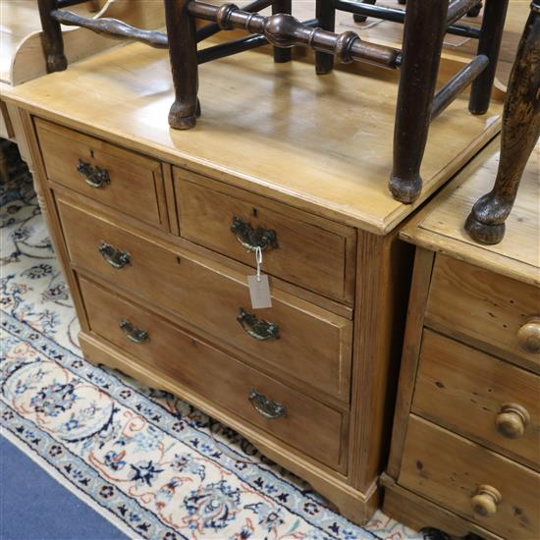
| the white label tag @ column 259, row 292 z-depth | 1.90 meters |
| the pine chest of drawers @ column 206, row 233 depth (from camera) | 1.93 meters |
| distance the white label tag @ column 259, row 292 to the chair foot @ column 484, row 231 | 0.47 meters |
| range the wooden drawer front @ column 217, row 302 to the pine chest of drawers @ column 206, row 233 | 0.18 meters |
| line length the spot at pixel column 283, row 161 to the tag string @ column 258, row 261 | 0.20 meters |
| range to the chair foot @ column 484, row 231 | 1.65 meters |
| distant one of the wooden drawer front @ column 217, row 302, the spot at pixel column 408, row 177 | the wooden drawer front @ column 217, row 302 |
